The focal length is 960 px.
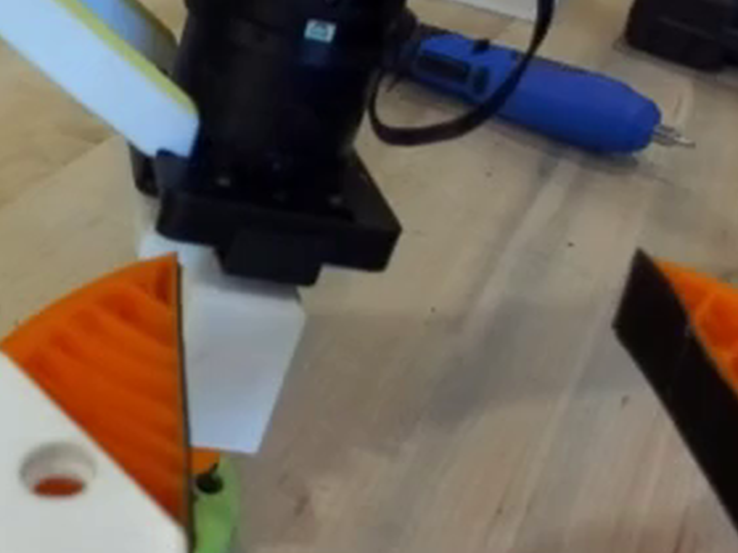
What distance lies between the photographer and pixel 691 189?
61.5 cm

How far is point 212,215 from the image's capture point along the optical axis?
0.240 meters

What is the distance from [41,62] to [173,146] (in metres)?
0.042

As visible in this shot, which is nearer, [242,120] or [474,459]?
[242,120]

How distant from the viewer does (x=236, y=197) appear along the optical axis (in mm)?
243

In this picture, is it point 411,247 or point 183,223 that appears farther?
point 411,247

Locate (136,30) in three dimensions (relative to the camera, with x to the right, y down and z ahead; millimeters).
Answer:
(-70, -74, 281)

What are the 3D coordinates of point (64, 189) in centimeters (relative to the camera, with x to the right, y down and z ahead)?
(-15.6, -4.5, 47.8)

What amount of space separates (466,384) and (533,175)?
200 millimetres

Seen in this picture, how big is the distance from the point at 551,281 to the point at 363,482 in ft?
0.583

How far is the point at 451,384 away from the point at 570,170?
0.740 ft

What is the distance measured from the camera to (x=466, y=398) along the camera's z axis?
1.392ft

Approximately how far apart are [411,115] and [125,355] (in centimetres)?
52.2

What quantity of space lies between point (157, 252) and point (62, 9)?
0.226 ft

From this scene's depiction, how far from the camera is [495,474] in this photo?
39.3 cm

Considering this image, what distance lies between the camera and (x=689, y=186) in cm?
61.8

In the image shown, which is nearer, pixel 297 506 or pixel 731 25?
pixel 297 506

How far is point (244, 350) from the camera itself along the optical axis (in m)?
0.262

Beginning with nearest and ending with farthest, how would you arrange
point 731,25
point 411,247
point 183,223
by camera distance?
1. point 183,223
2. point 411,247
3. point 731,25

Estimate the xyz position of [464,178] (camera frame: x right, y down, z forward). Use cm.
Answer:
(5.3, -5.7, 57.4)

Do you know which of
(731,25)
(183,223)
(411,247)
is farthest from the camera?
(731,25)

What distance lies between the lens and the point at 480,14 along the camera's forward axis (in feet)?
2.694

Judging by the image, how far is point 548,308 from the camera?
489 mm
